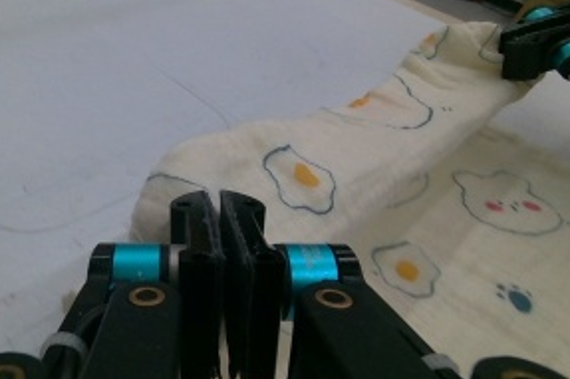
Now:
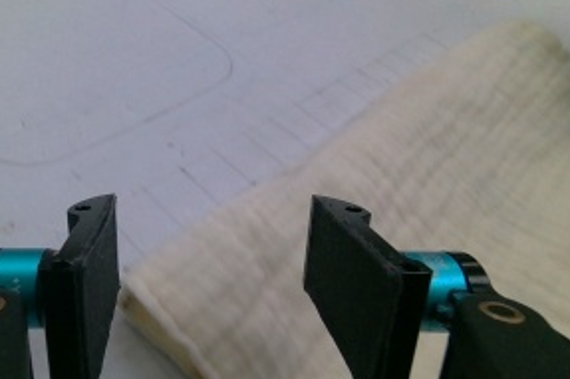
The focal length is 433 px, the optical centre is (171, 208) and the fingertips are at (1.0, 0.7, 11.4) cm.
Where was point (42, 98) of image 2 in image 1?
[44, 162]
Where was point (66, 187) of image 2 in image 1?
[67, 255]
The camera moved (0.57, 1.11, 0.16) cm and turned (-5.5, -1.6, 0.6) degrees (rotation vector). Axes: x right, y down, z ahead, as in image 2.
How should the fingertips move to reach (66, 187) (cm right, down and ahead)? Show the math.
Match in image 1: (67, 255)
Lens distortion: small
Without the rotation = (67, 255) rotated by (5.5, 1.6, -0.6) degrees = (81, 214)
Parallax in y = 214 − 187 = 27 px
Pixels from centre = 214 − 208 = 6 px
Depth = (focal length × move down − pixels from centre × move ahead) / parallax = (433 × 1.11 − 6 × 0.16) / 27 = (480.63 − 0.96) / 27 = 479.67 / 27 = 17.8 cm
Right of the camera = (x − centre x) × depth / focal length = (66 − 171) × 17.8 / 433 = -4.3 cm
Down from the camera = (y − centre y) × depth / focal length = (187 − 208) × 17.8 / 433 = -0.9 cm
From the fingertips = (right, down, depth) − fingertips = (-4.3, -0.9, 17.8) − (1.0, 0.7, 11.4) = (-5.3, -1.6, 6.4) cm
Would the fingertips close on that exact spot? no
